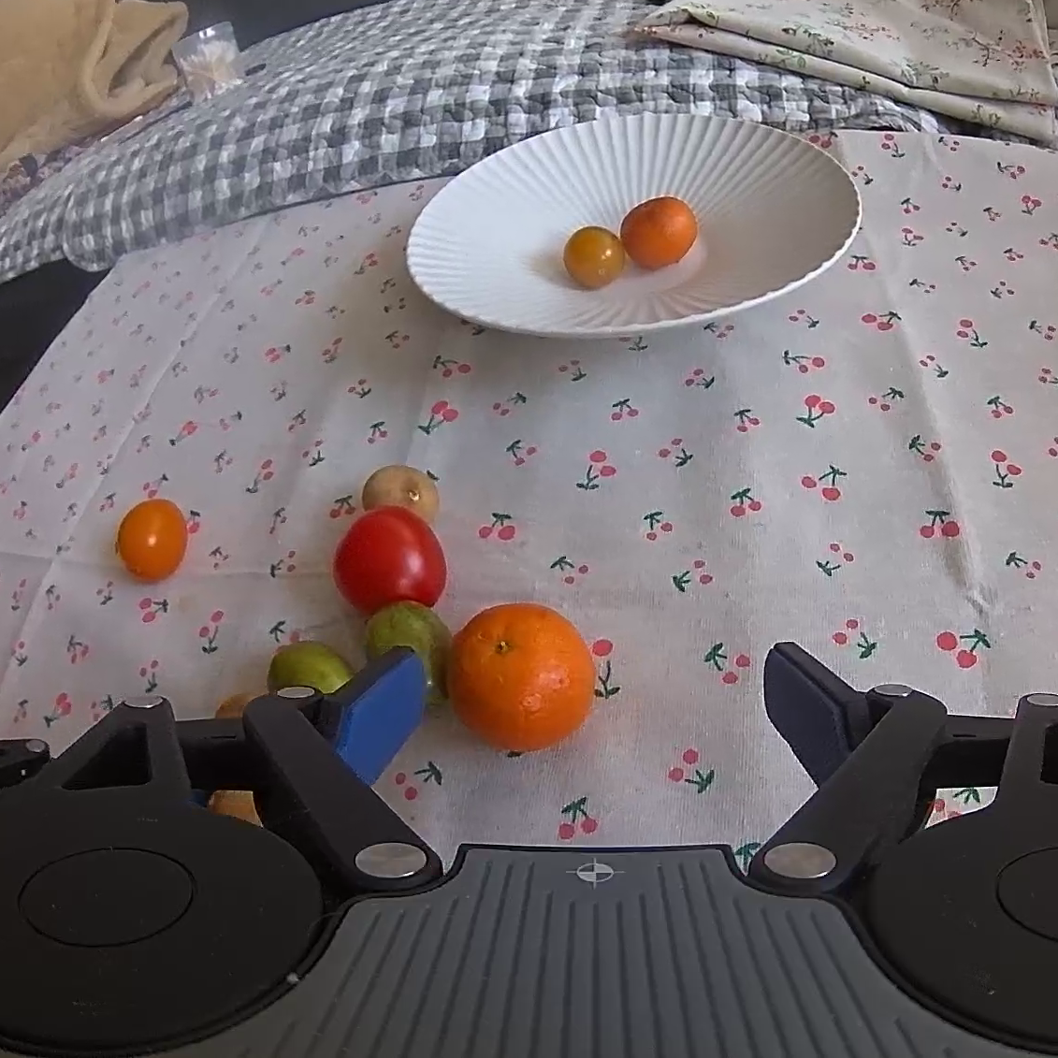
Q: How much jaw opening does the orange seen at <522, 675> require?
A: roughly 4.1 centimetres
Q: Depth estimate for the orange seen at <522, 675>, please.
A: Roughly 17.6 centimetres from the viewpoint.
